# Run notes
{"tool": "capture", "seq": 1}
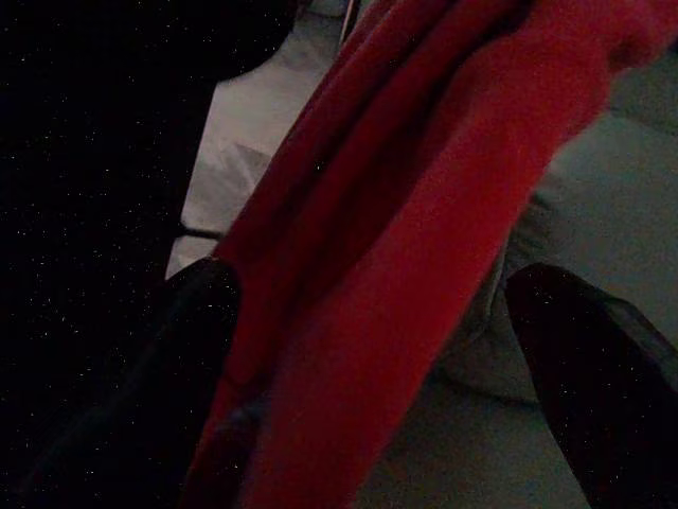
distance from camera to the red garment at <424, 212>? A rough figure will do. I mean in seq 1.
0.08 m
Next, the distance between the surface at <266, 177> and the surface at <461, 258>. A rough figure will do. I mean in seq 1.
0.06 m
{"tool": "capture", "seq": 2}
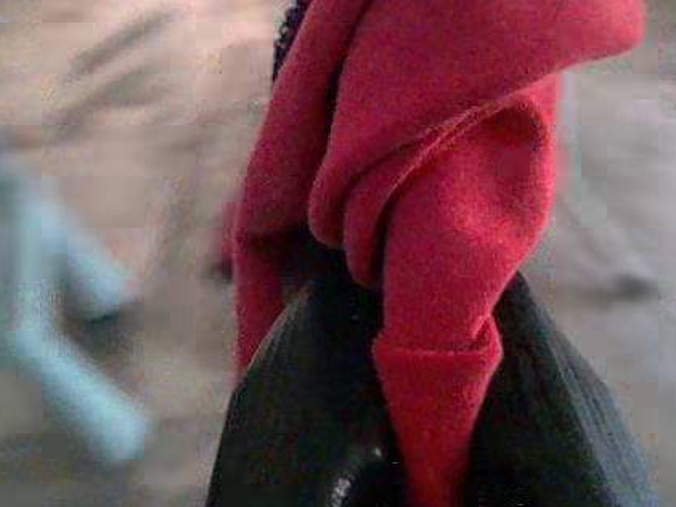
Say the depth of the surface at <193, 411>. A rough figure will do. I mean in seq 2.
0.89 m
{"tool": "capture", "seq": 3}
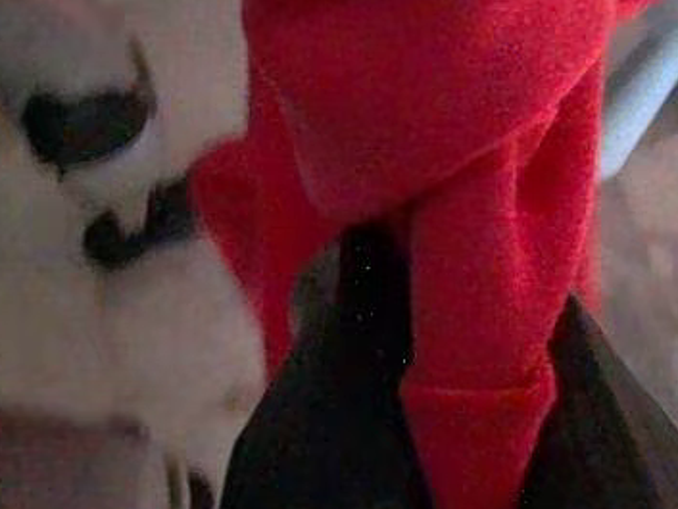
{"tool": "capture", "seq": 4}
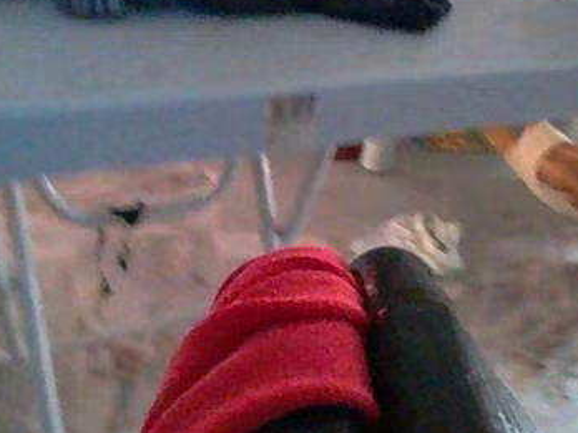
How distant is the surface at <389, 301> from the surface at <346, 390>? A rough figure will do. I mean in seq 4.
0.02 m
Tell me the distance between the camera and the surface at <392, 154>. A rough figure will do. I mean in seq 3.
0.06 m
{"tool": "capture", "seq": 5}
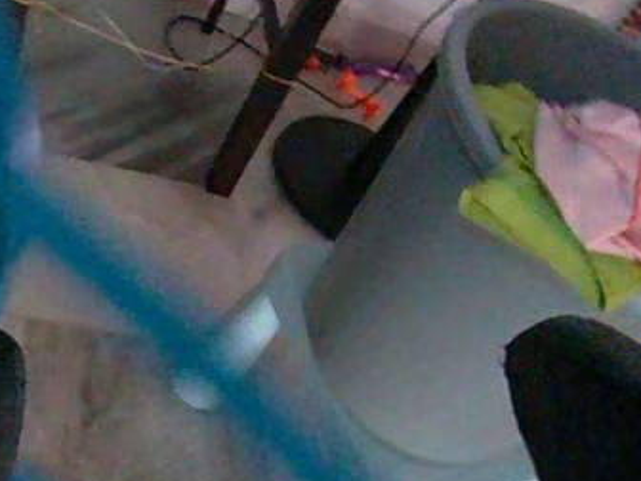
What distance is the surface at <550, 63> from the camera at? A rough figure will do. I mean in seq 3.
0.06 m
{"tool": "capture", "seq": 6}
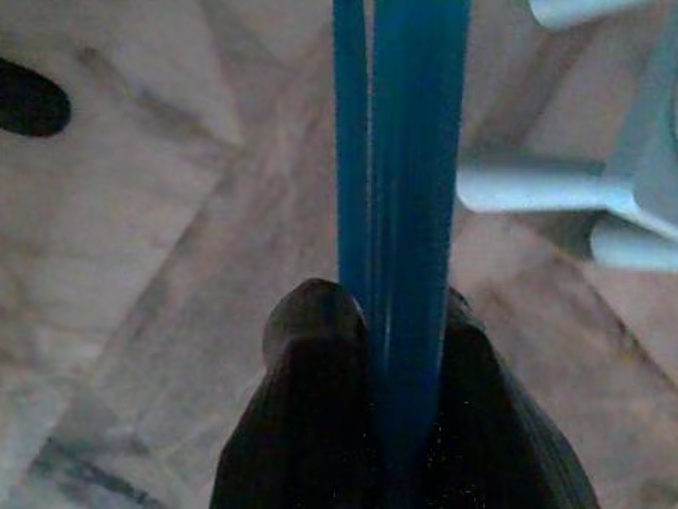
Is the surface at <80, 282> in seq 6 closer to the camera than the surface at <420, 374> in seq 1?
No
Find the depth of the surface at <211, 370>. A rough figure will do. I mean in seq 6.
0.75 m
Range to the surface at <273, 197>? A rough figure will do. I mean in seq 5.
1.22 m
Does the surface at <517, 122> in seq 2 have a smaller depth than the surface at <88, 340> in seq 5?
Yes
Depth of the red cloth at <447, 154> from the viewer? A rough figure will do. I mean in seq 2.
0.06 m
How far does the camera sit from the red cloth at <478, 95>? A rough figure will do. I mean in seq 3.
0.06 m
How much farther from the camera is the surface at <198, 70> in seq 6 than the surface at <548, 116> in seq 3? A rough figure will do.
0.62 m
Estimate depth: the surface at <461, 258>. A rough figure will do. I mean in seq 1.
0.08 m
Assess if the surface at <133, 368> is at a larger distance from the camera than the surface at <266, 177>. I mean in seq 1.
No
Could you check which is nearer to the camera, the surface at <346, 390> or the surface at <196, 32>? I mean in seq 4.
The surface at <346, 390>
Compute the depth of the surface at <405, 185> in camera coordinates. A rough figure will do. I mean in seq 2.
0.06 m
